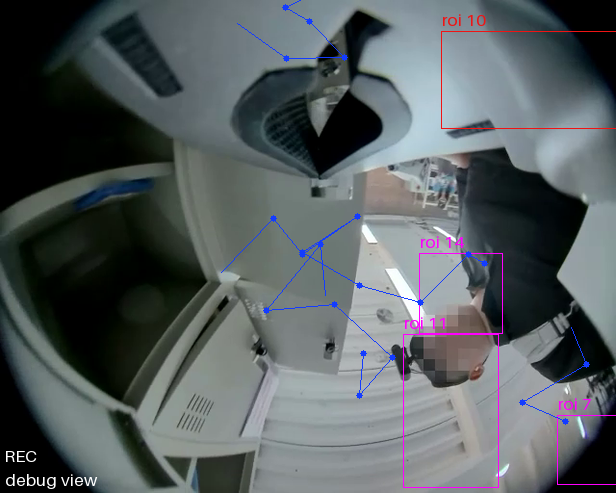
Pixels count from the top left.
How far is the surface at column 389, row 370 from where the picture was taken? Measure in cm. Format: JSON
{"estimate_cm": 117.6}

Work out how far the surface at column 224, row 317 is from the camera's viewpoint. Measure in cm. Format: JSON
{"estimate_cm": 22.8}

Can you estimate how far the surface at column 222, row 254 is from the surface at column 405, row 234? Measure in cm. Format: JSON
{"estimate_cm": 508.9}

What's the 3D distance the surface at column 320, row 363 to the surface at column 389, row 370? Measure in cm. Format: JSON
{"estimate_cm": 146.6}

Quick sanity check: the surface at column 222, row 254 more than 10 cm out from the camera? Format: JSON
{"estimate": true}

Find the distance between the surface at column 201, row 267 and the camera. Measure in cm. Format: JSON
{"estimate_cm": 23.3}

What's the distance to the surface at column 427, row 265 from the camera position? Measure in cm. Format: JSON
{"estimate_cm": 278.4}

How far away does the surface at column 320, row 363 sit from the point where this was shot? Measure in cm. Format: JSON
{"estimate_cm": 38.5}

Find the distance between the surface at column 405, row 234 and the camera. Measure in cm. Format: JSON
{"estimate_cm": 424.1}

